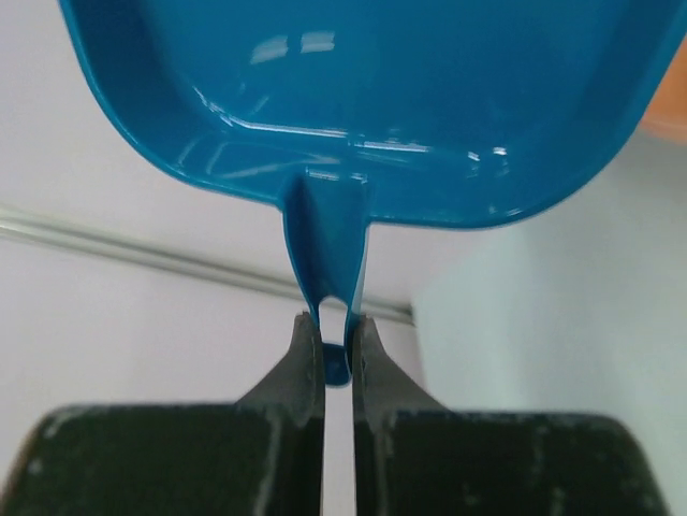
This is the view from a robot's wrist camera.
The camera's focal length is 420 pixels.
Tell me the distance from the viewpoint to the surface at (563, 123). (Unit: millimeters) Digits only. 101
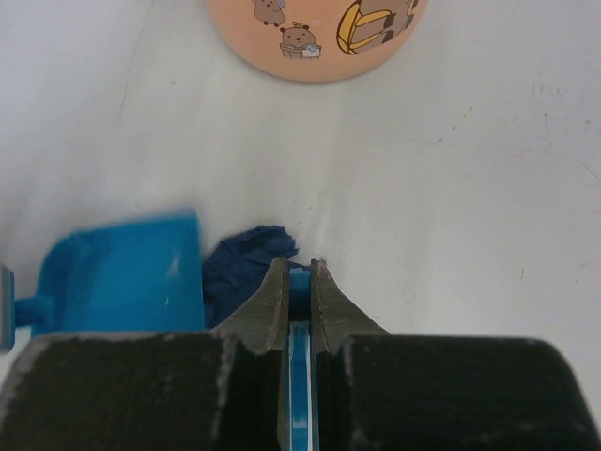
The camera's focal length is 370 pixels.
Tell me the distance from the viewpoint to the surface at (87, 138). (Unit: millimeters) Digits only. 324
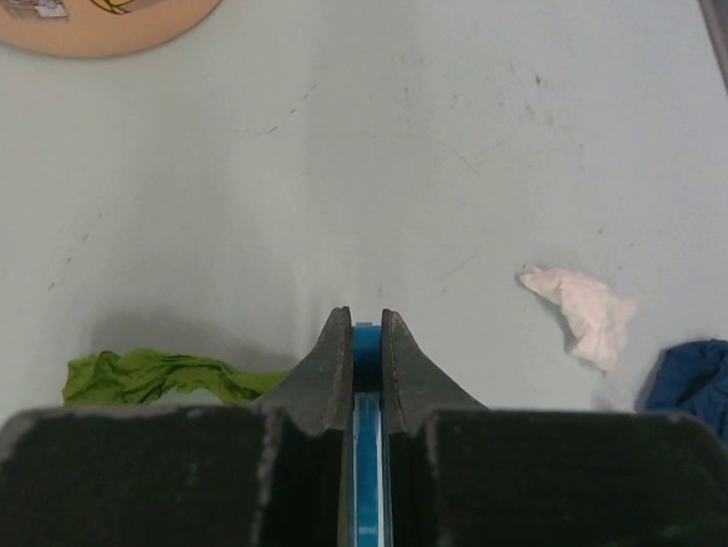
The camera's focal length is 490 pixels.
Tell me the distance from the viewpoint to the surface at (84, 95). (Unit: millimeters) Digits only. 300
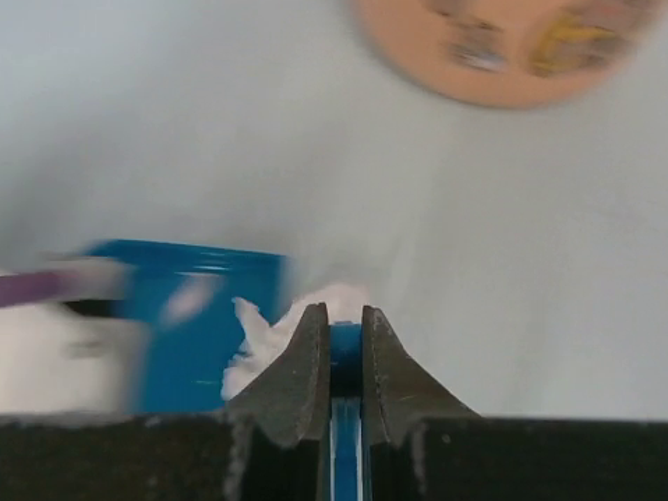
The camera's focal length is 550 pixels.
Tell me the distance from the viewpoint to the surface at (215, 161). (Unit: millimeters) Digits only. 334
